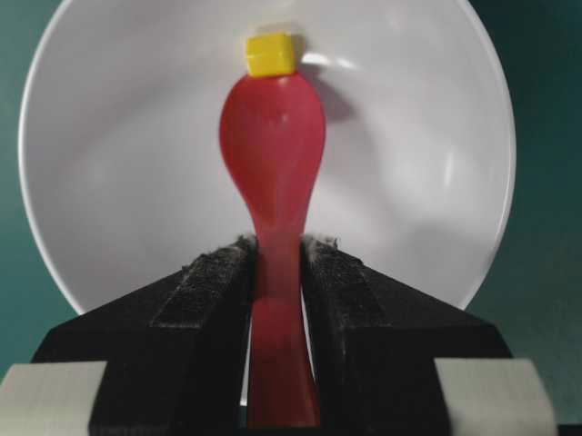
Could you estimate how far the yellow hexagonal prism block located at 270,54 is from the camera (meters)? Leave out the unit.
0.189
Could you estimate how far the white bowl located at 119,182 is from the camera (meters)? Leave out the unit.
0.211
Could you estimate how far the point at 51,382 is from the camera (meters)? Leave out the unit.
0.077
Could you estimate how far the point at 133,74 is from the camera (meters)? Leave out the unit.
0.203
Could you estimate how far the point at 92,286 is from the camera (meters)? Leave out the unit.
0.198
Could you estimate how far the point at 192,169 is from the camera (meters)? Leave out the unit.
0.226
